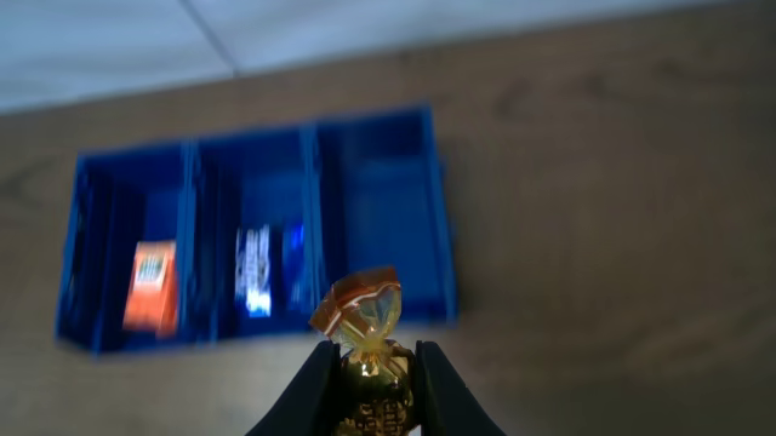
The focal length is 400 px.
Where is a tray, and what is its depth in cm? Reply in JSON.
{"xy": [382, 207], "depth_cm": 37.4}
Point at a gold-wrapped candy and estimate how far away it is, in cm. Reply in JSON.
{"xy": [361, 317], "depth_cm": 8.0}
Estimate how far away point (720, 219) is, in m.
0.352
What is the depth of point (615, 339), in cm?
33.0
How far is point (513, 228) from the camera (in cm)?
36.5
